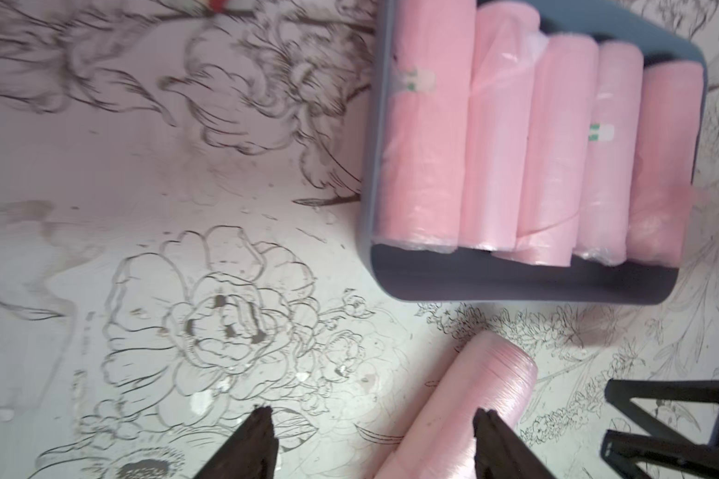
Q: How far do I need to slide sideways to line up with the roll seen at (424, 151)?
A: Right: 23mm.
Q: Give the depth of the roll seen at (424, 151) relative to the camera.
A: 155mm.
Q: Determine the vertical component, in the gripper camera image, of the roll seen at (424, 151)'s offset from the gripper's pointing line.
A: Up: 59mm.
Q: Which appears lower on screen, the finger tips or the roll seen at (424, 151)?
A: The finger tips.
